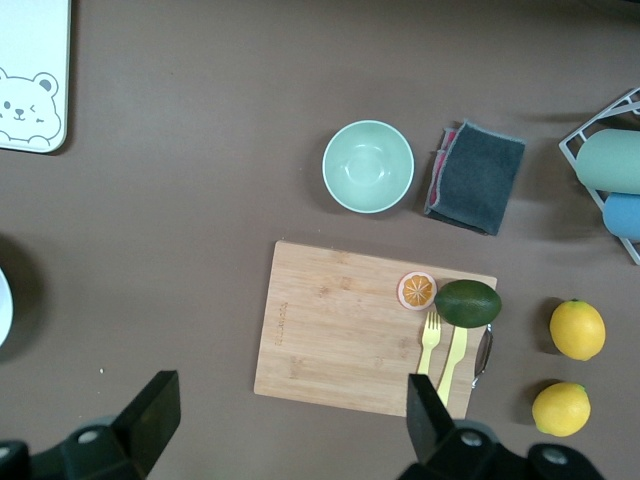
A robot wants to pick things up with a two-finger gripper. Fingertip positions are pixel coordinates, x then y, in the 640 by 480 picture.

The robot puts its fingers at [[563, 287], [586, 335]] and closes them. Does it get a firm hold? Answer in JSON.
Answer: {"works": false, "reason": "finger_hits_object"}

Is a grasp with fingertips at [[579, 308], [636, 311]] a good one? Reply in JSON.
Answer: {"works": false, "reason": "finger_hits_object"}

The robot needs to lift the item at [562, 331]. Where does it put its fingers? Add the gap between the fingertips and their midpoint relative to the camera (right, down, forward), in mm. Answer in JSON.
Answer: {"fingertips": [[555, 356], [600, 312]], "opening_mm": 90, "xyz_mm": [374, 136, 561]}

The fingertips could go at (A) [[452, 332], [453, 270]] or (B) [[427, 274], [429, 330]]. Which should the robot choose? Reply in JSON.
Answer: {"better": "A", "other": "slips"}

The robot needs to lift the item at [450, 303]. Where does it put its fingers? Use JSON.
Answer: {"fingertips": [[464, 272], [465, 329]]}

